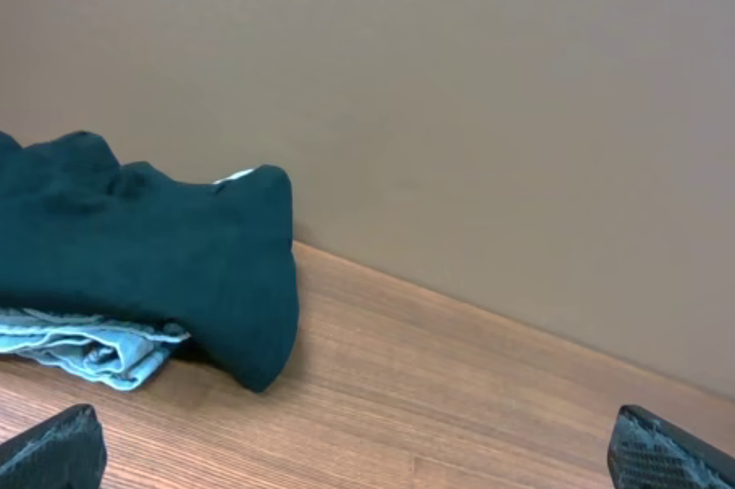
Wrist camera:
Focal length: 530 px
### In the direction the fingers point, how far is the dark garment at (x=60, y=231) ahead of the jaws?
27.3 cm

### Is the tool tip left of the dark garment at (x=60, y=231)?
No

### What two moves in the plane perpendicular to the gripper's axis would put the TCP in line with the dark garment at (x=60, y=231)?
Left 21.8 cm / down 8.4 cm

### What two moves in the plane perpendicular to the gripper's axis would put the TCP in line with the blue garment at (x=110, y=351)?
Left 16.7 cm / down 14.3 cm

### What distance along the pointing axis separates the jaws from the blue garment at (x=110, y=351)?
21.0 cm

